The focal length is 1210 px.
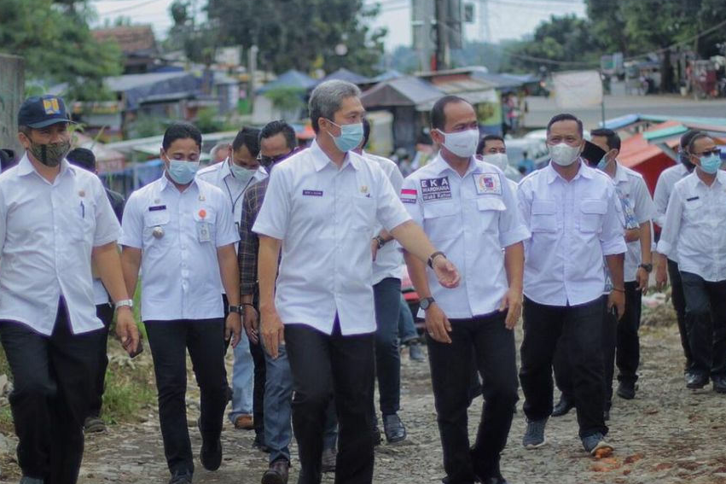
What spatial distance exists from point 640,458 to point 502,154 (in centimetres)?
342

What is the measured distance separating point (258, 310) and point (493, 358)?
1.60m

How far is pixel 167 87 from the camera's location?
172ft

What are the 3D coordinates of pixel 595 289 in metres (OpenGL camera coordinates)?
(1.28, -0.26, -6.71)

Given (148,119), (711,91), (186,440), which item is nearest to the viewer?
(186,440)

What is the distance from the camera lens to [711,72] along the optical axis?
34664mm

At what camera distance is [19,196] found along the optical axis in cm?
528

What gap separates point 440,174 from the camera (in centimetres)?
568

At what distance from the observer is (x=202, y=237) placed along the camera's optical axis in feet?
21.9

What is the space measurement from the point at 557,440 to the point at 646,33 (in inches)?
1394

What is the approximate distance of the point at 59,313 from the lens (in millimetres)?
5307

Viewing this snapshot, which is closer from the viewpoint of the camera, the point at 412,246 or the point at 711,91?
the point at 412,246

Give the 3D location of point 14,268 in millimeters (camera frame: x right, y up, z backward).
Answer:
(-1520, -115, -5285)

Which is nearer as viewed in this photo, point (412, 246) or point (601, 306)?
point (412, 246)

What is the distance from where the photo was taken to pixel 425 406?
9.63 m

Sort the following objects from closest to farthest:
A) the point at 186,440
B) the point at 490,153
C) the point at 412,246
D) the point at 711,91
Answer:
the point at 412,246
the point at 186,440
the point at 490,153
the point at 711,91

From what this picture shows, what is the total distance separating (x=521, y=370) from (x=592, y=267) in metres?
0.77

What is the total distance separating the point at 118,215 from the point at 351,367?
11.6ft

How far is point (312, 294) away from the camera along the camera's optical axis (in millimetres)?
5190

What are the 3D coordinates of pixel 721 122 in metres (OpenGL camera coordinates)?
(5.12, 1.71, -17.41)

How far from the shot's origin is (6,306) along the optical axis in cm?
526

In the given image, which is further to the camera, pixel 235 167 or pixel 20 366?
pixel 235 167

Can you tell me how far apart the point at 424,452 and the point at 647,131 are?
11.8 metres
